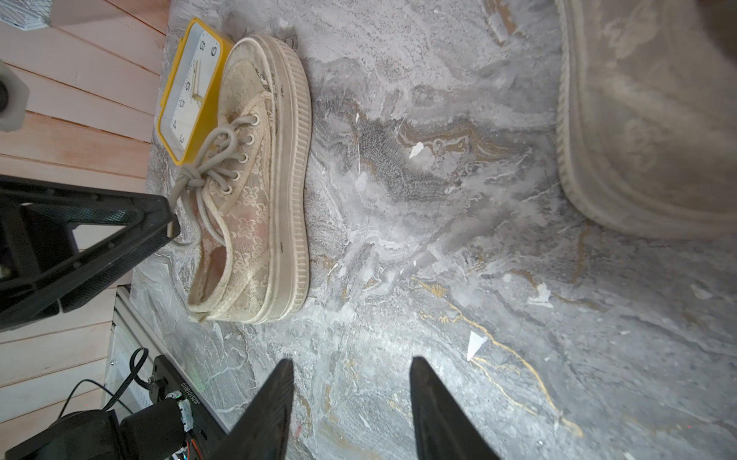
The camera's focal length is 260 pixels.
Relative to the yellow clock, does the gripper go toward or away from it when sliding slightly left in the camera's view?
Toward.
A person stands in front of the camera, facing it. Which of their hands, right or left, is farther from the yellow clock?
Left.
Moving straight from the camera at a steady speed, which of the yellow clock or the shoe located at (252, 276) would be reached later?
The yellow clock.
Suppose a leash fixed at the camera lets a toy go as far as the yellow clock at most. Could the toy get to the shoe?
Yes.
If this image loads line by line from the top down, which of the shoe or the yellow clock appears on screen first?
The yellow clock.
